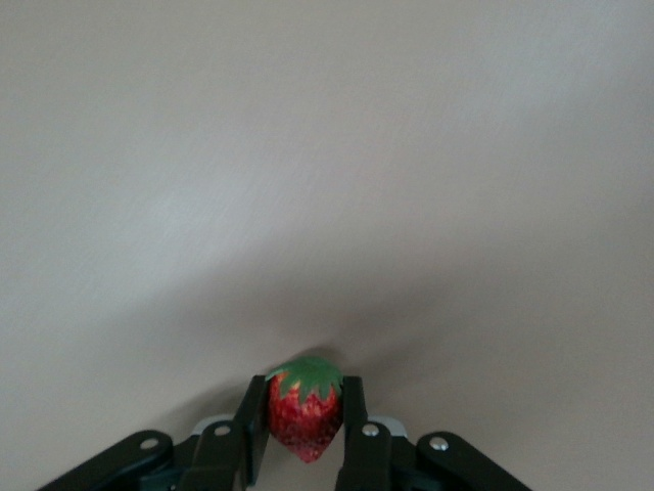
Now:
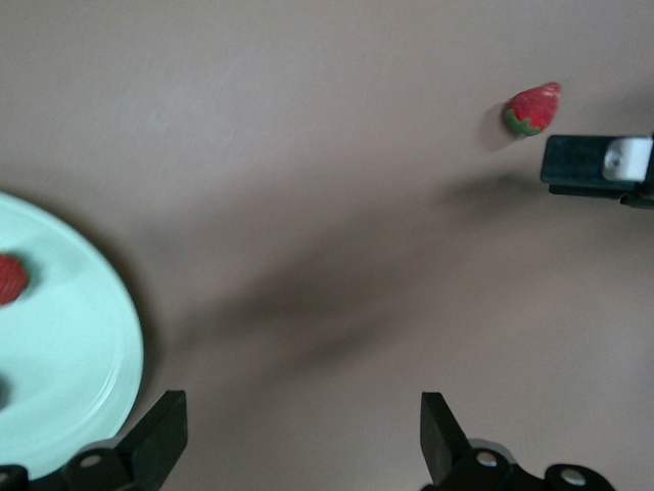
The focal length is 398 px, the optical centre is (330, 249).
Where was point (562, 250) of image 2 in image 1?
[543, 439]
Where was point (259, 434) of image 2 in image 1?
out of view
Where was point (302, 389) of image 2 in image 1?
out of view
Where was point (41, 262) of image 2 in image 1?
out of view
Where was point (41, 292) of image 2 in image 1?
out of view
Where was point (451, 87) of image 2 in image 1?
[301, 190]
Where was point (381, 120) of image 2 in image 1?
[183, 250]
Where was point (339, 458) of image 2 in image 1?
out of view
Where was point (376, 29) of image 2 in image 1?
[165, 114]
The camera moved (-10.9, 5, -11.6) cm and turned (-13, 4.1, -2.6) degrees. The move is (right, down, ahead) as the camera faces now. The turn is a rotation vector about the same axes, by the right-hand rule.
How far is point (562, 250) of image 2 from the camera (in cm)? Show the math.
In image 1: (543, 439)
Lens distortion: small
With the camera's turn undone = (543, 439) rotated by (13, -4.1, 2.6) degrees = (487, 341)
Parallax in y = 341 − 250 = 91 px
Pixels from centre = 341 − 249 = 92 px
Depth = (focal length × move down − pixels from centre × move ahead) / parallax = (398 × 5 − 92 × (-11.6)) / 91 = (1990 − (-1067.2)) / 91 = 3057.2 / 91 = 33.6 cm
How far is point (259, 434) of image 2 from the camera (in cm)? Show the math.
In image 1: out of view, so can't triangulate
Depth by eye ≈ 30.4 cm
